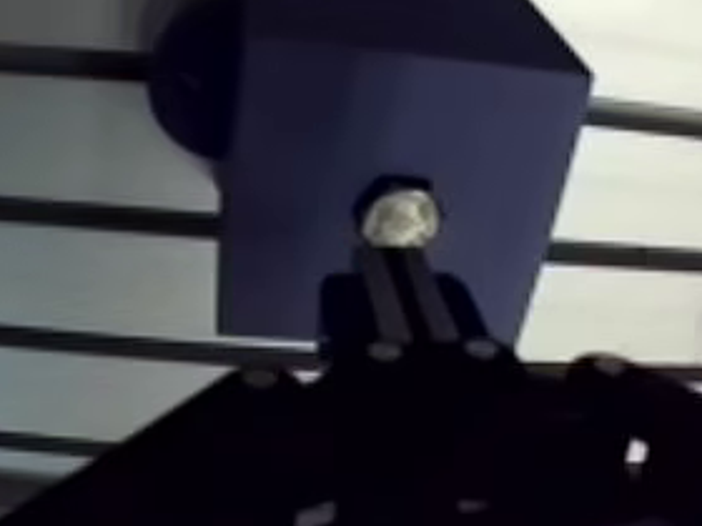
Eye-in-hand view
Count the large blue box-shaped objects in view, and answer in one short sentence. There is one large blue box-shaped object.
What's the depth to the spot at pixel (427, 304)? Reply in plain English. About 15.7cm.
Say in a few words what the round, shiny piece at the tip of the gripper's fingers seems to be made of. Silvery metal
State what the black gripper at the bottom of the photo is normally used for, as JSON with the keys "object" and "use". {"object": "gripper", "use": "grasping and holding objects"}
